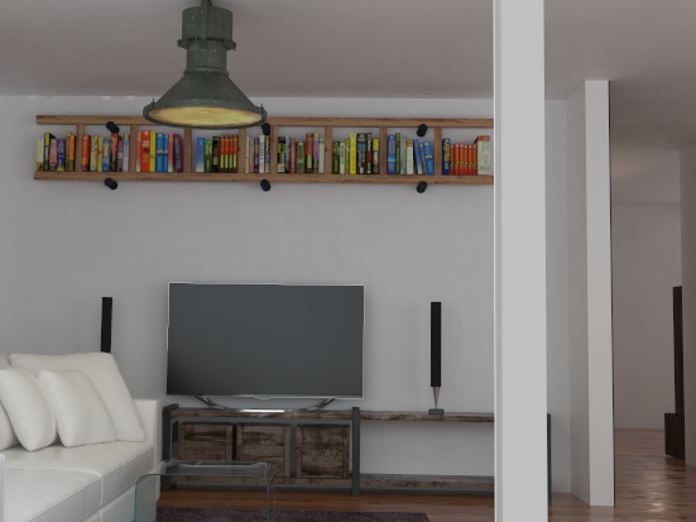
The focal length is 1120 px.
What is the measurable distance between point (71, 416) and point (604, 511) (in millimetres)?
3051

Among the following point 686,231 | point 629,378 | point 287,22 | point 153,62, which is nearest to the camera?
point 287,22

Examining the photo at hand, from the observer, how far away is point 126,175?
7116mm

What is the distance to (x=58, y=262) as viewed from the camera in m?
7.22

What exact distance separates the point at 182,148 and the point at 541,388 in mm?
5287

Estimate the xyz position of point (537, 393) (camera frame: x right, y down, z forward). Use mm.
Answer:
(372, 260, 2239)

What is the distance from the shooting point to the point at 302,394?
699cm

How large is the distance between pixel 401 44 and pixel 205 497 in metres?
2.84

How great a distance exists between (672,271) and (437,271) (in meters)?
6.41

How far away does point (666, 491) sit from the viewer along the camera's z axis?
7350 mm

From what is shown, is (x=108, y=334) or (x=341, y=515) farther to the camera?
(x=108, y=334)

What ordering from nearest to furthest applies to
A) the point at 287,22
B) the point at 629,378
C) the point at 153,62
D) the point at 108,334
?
the point at 287,22 < the point at 153,62 < the point at 108,334 < the point at 629,378

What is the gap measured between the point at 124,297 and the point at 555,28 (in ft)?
10.7

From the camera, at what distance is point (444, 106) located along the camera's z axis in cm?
733

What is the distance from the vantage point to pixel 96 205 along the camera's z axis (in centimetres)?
725

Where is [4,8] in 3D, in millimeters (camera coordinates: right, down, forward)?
(-1667, -1226, 5323)

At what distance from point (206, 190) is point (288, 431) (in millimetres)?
1650

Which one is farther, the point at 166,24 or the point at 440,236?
the point at 440,236

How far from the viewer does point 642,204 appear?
12.8 metres

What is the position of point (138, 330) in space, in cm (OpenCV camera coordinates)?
(-136, 45, 720)

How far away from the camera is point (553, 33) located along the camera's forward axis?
18.9ft

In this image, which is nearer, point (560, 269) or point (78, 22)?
point (78, 22)

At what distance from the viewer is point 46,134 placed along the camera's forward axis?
23.3ft
